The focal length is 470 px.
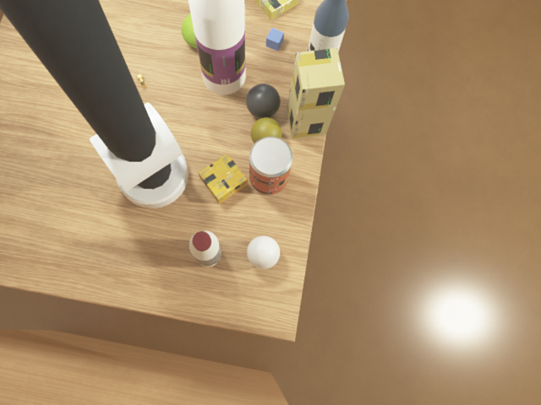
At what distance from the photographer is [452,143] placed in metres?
1.764

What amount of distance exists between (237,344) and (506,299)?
92.3 centimetres

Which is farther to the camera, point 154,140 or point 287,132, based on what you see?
point 287,132

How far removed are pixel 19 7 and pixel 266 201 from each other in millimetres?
584

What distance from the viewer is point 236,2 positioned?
2.331ft

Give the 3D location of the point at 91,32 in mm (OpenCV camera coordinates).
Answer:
(-159, -151, 407)

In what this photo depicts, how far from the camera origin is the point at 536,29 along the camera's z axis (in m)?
1.917

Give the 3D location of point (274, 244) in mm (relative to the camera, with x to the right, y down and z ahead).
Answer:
(6, 73, 807)

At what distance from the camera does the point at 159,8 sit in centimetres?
98.7

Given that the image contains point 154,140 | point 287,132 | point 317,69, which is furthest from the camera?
point 287,132

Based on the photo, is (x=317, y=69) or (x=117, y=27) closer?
(x=317, y=69)

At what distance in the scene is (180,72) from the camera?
37.25 inches

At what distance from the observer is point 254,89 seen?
876mm

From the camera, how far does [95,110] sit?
0.520 meters

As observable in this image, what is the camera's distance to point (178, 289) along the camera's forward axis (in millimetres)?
827

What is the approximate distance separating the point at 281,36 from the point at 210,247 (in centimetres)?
47.4

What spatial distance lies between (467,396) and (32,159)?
57.10 inches

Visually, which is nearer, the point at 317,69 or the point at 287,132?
the point at 317,69

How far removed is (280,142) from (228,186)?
131 mm

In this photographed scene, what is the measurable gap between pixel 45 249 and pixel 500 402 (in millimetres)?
1448

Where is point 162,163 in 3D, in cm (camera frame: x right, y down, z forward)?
(-17.2, -6.3, 73.7)

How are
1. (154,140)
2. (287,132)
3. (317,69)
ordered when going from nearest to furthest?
(154,140)
(317,69)
(287,132)

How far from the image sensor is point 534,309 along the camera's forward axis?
1608mm
